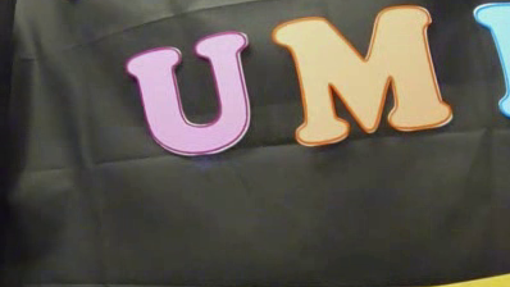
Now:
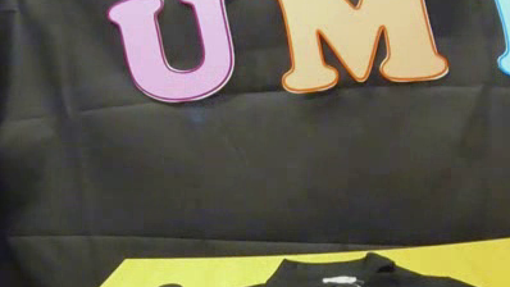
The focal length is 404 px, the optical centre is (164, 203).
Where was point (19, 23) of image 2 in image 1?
[38, 72]
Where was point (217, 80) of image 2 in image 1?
[233, 133]
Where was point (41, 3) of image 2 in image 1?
[59, 51]
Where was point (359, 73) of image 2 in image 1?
[368, 124]
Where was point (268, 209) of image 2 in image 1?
[283, 256]
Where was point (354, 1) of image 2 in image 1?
[363, 53]
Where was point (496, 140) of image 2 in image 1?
[498, 180]
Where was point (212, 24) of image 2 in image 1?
[228, 79]
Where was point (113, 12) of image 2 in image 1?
[131, 65]
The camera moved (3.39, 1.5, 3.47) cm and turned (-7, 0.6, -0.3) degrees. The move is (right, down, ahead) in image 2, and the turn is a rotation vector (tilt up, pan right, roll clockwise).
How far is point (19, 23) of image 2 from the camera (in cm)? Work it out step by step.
Match in image 1: (38, 72)
Lens distortion: too large to triangulate
Depth by eye ≈ 93.2 cm
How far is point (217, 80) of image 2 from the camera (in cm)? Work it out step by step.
Match in image 1: (233, 133)
Lens distortion: too large to triangulate
Depth by eye ≈ 81.3 cm
